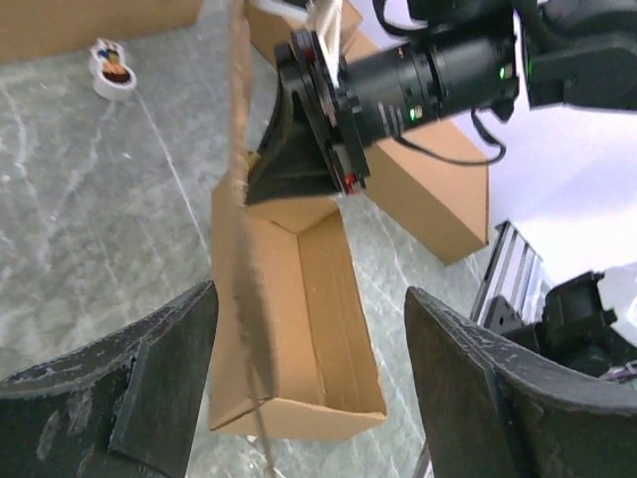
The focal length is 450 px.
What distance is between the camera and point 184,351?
115 mm

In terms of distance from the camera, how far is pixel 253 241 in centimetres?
35.7

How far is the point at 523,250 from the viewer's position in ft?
2.355

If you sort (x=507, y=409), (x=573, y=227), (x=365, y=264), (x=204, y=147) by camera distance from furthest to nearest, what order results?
(x=573, y=227) → (x=365, y=264) → (x=204, y=147) → (x=507, y=409)

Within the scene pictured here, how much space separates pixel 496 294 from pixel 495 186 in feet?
0.660

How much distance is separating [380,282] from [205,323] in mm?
342

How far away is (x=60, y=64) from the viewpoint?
0.341 meters

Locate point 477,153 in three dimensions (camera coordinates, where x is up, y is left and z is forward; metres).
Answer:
(0.119, -0.220, 0.620)

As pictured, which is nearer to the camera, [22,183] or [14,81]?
[22,183]

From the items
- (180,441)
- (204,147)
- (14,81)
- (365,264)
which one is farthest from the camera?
(365,264)

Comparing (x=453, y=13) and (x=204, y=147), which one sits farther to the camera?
(x=204, y=147)

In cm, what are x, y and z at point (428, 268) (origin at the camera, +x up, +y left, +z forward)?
(-3.4, -12.9, 52.4)

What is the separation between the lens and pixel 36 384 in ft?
0.234

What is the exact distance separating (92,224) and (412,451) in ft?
1.026

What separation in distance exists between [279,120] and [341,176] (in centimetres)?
5.7

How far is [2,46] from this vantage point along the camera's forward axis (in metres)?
0.299

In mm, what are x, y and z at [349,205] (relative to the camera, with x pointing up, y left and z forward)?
(36, -34, 485)

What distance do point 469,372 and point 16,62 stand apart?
0.374 metres

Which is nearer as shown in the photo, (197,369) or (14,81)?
(197,369)

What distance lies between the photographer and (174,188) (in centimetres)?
35.4

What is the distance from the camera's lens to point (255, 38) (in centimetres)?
50.8

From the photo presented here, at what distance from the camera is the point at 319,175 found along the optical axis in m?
0.319

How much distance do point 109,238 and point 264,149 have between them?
0.123 m
